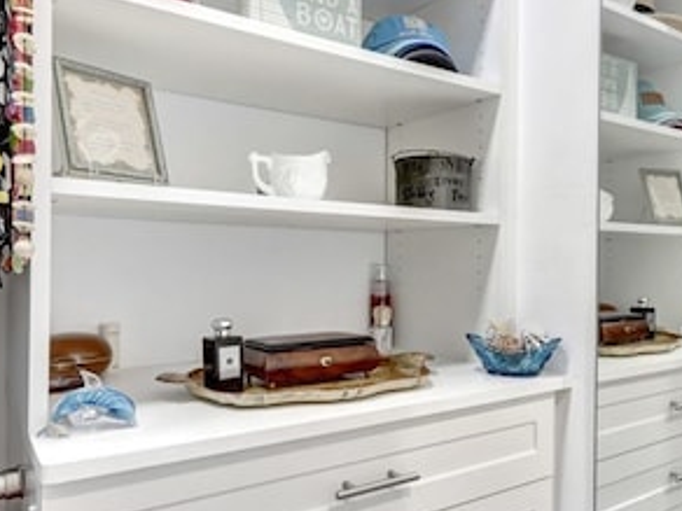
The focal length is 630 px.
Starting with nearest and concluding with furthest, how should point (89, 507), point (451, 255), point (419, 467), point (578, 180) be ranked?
point (89, 507)
point (419, 467)
point (578, 180)
point (451, 255)

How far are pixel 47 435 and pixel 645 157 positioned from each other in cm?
114

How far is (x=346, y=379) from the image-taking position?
3.67 feet

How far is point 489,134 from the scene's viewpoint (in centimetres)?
142

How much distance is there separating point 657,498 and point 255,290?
996mm

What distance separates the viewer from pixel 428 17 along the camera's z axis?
5.42 ft

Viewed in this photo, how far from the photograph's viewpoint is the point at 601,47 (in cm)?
123

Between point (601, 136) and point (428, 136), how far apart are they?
19.5 inches

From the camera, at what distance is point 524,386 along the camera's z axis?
1198mm

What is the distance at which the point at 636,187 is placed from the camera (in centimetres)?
122

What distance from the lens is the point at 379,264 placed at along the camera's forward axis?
1.70m

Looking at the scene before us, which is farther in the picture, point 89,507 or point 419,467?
point 419,467

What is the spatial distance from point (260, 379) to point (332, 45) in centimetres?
62

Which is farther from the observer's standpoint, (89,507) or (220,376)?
(220,376)

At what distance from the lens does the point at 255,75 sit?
1.33 m

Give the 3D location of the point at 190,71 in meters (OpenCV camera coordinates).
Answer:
(-0.29, -0.37, 1.32)

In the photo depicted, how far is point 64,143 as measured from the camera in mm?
1046

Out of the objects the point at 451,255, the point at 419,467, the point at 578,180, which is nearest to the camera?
the point at 419,467

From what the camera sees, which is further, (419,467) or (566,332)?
(566,332)

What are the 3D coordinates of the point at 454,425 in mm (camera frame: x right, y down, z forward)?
(206, 303, 1098)

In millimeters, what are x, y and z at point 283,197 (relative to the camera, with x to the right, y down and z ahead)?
(-98, -108, 1201)

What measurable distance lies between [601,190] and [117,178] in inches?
35.4

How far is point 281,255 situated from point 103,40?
23.9 inches
